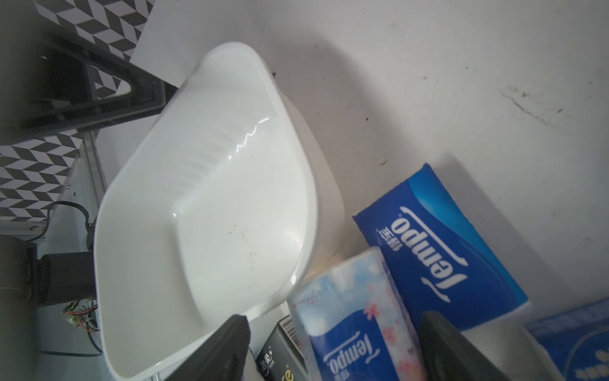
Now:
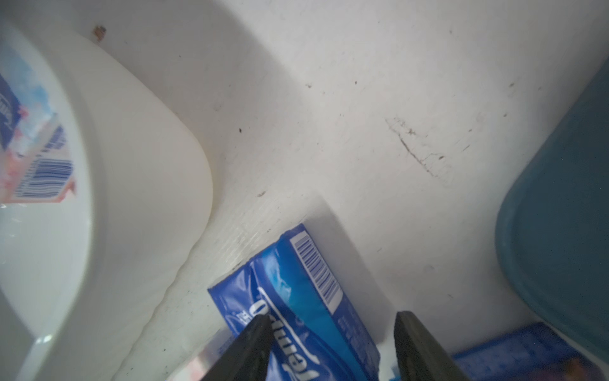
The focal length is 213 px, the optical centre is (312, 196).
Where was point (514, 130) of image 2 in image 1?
out of view
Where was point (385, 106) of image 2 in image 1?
[496, 80]
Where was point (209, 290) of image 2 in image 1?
[354, 216]
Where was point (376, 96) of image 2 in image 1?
[486, 74]
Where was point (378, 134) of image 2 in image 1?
[491, 101]
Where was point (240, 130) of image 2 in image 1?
[367, 119]
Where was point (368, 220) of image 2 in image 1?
[488, 171]
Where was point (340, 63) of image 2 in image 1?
[451, 57]
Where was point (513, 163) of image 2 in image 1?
out of view
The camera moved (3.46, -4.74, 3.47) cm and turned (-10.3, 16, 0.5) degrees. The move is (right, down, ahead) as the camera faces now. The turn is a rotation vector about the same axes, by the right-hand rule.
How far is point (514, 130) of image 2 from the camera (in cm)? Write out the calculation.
Match in image 1: out of view, so can't triangulate
Depth ≈ 8.9 cm
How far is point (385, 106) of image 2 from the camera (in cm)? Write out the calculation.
Match in image 1: (496, 80)
Lens distortion: small, but non-square pixels can throw off triangulation
Depth ≈ 9.7 cm
